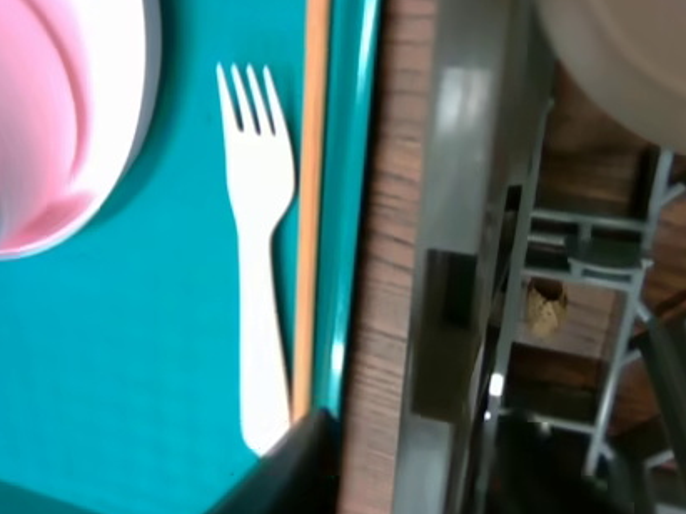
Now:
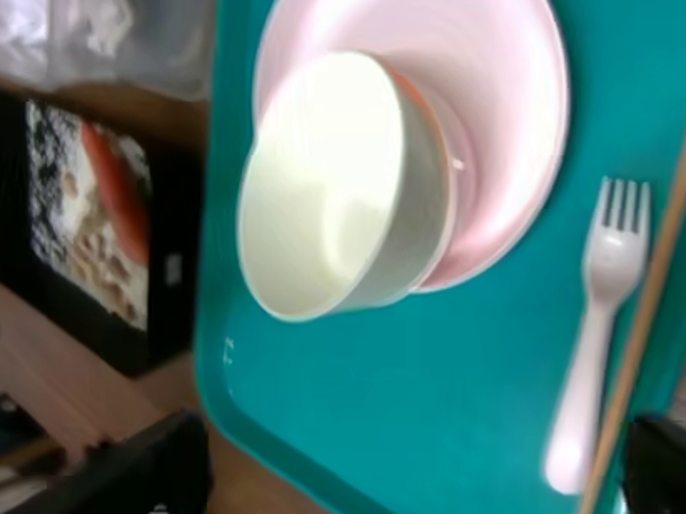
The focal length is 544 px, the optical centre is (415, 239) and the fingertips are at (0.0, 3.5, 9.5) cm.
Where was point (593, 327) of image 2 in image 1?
[254, 261]
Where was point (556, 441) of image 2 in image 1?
[248, 399]
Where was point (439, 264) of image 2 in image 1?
[33, 217]
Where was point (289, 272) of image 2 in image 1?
out of view
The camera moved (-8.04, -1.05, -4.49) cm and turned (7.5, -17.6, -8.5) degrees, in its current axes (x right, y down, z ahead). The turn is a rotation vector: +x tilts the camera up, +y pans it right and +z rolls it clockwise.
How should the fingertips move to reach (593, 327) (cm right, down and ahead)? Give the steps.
Same point in image 1: (254, 261)
Lens distortion: small
Without the rotation = (254, 261) rotated by (-7.5, 17.6, 8.5) degrees = (418, 320)
Parallax in x = 418 - 593 = -175 px
Pixels from centre = 418 - 415 = 3 px
Depth = (focal length * move right - pixels from centre * move ahead) / parallax = (544 * (-8.04) - 3 * (-4.49)) / (-175) = (-4373.76 - (-13.47)) / (-175) = -4360.29 / (-175) = 24.9 cm
Right of the camera = (x - centre x) * depth / focal length = (593 - 415) * 24.9 / 544 = 8.1 cm
Down from the camera = (y - centre y) * depth / focal length = (327 - 239) * 24.9 / 544 = 4.0 cm
From the fingertips = (right, down, depth) - fingertips = (8.1, 4.0, 24.9) - (0.0, 3.5, 9.5) = (8.1, 0.5, 15.4) cm
Is that point where the fingertips would close? no
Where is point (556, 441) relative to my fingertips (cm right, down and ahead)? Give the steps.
Same point in image 1: (248, 399)
Lens distortion: small
Without the rotation = (248, 399) rotated by (-7.5, 17.6, 8.5) degrees = (390, 455)
Parallax in x = 390 - 556 = -166 px
Pixels from centre = 390 - 415 = -25 px
Depth = (focal length * move right - pixels from centre * move ahead) / parallax = (544 * (-8.04) - (-25) * (-4.49)) / (-166) = (-4373.76 - 112.25) / (-166) = -4486.01 / (-166) = 27.0 cm
Right of the camera = (x - centre x) * depth / focal length = (556 - 415) * 27.0 / 544 = 7.0 cm
Down from the camera = (y - centre y) * depth / focal length = (441 - 239) * 27.0 / 544 = 10.0 cm
From the fingertips = (right, down, depth) - fingertips = (7.0, 10.0, 27.0) - (0.0, 3.5, 9.5) = (7.0, 6.5, 17.5) cm
Is that point where the fingertips would close? no
